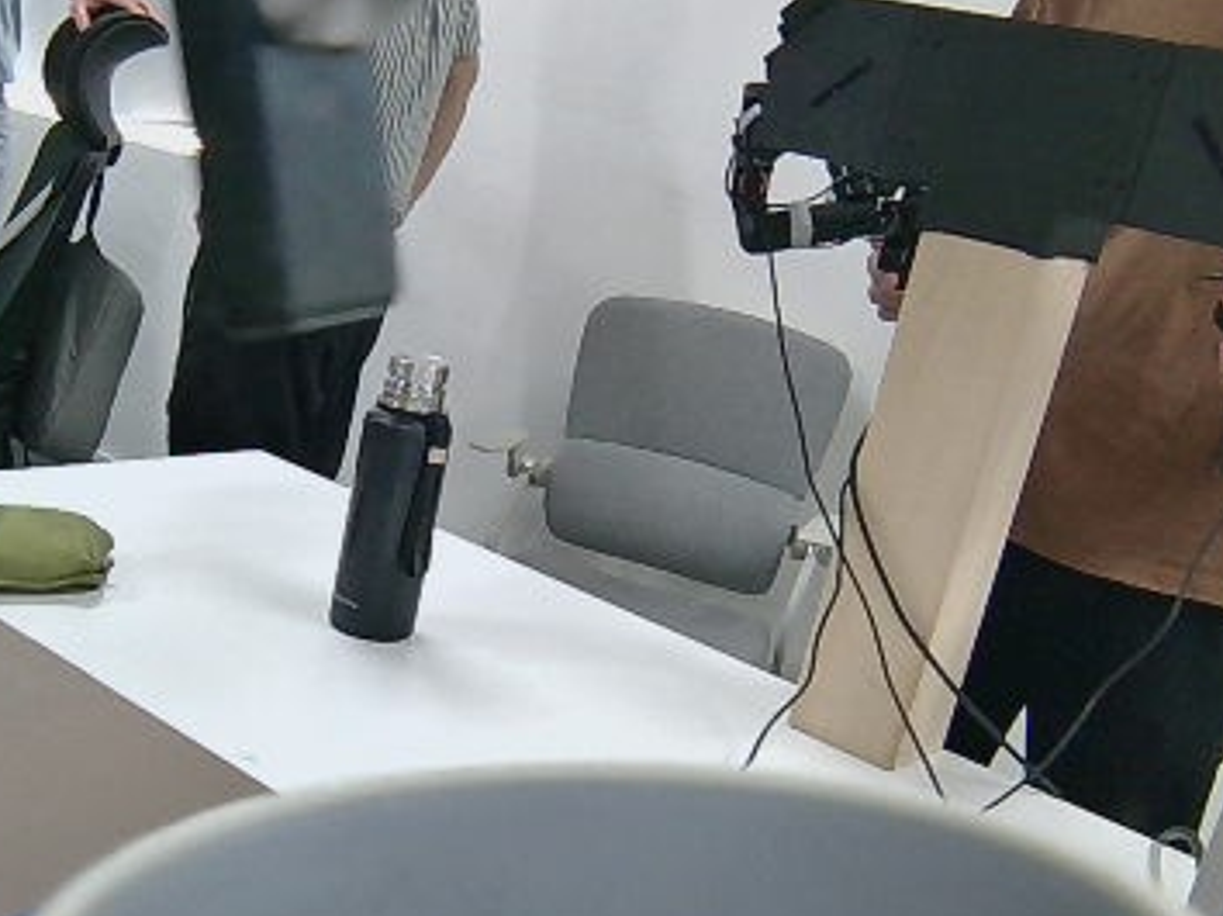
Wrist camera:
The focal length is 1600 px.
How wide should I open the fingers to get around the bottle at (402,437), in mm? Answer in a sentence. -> The bottle at (402,437) is approximately 65 mm in width.
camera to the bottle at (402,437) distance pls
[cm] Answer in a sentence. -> The depth of the bottle at (402,437) is 122.3 cm.
